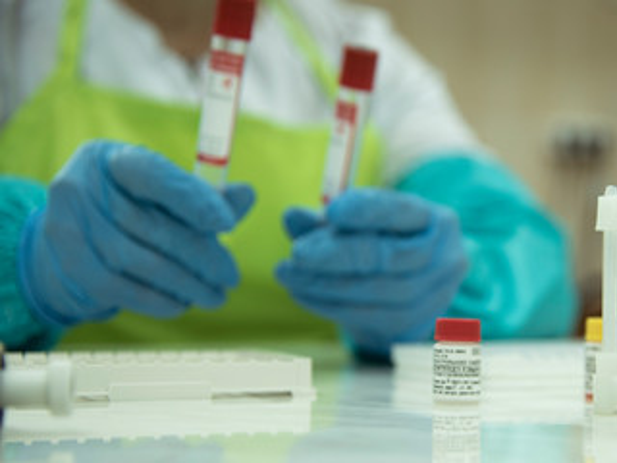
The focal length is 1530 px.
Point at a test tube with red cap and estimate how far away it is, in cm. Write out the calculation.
Position in the image: (348, 120)
Opposite edges: (326, 203), (361, 47)
Apparent size = √((361 − 326)² + (203 − 47)²) = 160 px
Actual size ≈ 8.4 cm
Distance from the camera = focal length × actual size ÷ apparent size = 1530 × 8.4 ÷ 160 = 80.3 cm
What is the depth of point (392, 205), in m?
0.80
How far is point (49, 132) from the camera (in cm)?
96.9
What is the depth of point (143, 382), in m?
0.63
